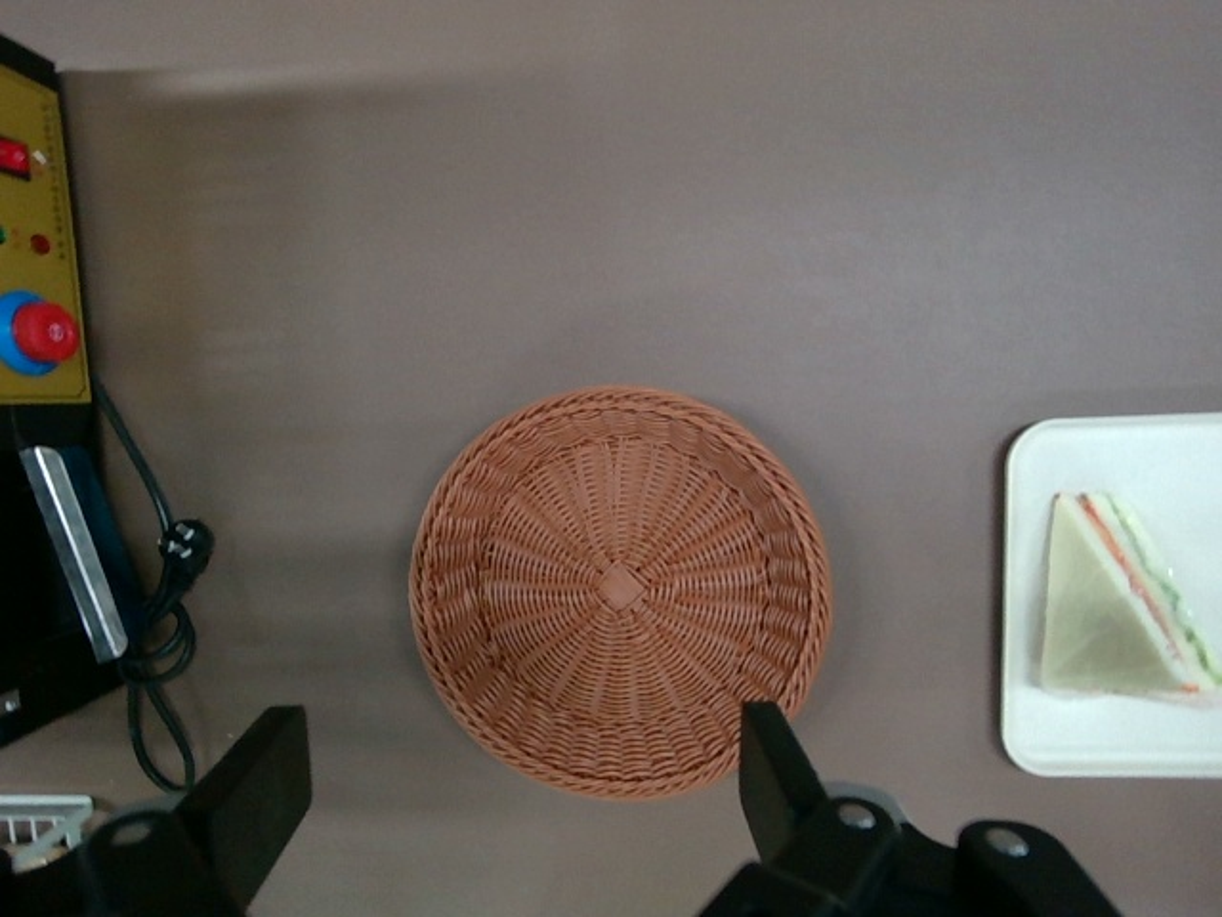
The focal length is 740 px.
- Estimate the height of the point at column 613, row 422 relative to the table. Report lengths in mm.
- 30 mm.
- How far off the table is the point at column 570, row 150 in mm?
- 0 mm.
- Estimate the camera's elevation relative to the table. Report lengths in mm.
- 556 mm.
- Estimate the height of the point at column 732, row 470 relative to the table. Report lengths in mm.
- 30 mm.
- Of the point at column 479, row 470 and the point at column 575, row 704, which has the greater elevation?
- The point at column 479, row 470.
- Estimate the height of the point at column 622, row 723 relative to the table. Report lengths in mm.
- 20 mm.
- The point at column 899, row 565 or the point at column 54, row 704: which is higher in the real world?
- The point at column 54, row 704.
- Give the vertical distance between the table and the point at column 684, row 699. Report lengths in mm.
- 18 mm.
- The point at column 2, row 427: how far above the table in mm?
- 98 mm.
